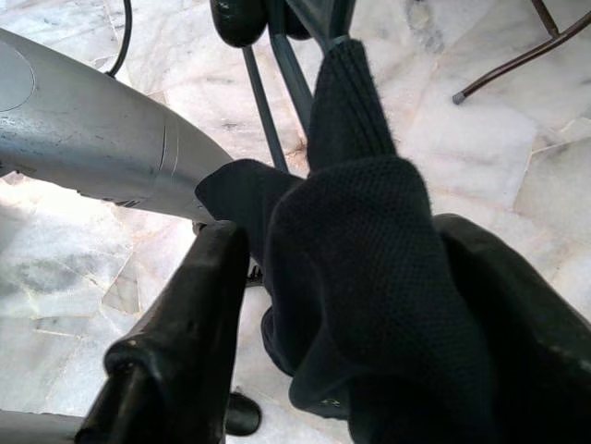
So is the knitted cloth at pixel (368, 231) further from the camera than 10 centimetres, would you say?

No

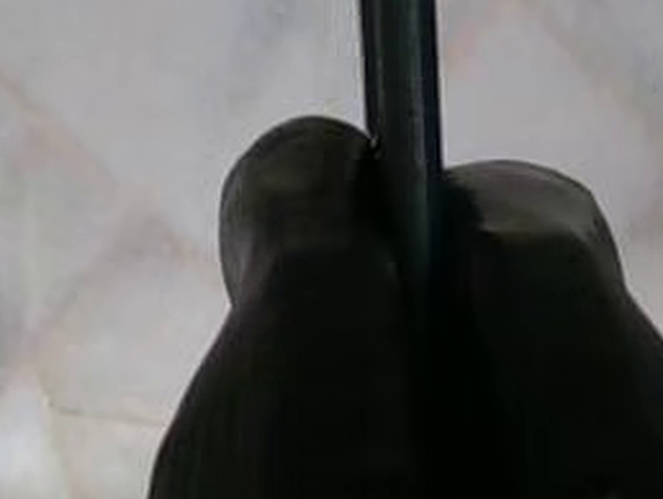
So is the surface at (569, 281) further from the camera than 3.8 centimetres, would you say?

Yes

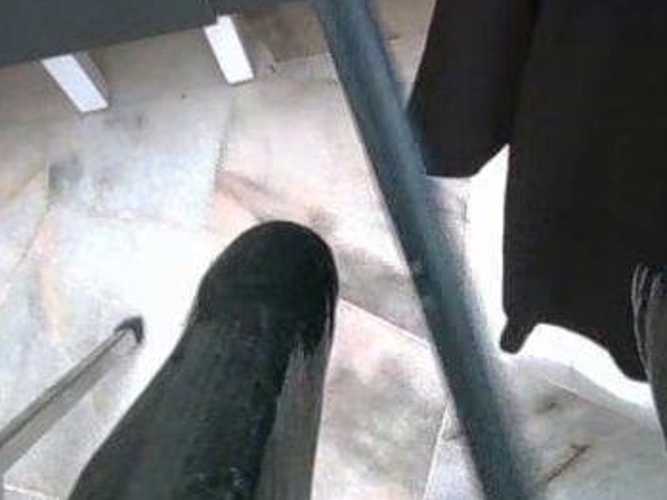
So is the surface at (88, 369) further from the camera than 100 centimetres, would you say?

No

